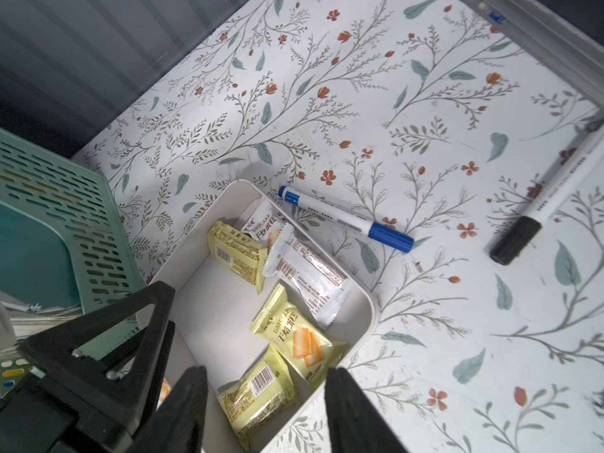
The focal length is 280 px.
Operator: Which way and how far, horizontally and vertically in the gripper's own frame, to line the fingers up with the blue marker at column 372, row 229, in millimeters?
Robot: right 96, then down 33
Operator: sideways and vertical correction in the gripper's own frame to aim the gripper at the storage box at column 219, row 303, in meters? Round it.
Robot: left 0.06, then down 0.13
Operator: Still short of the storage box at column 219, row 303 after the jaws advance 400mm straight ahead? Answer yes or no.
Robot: no
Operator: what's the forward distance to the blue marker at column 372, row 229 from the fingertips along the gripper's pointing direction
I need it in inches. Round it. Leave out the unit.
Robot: 7
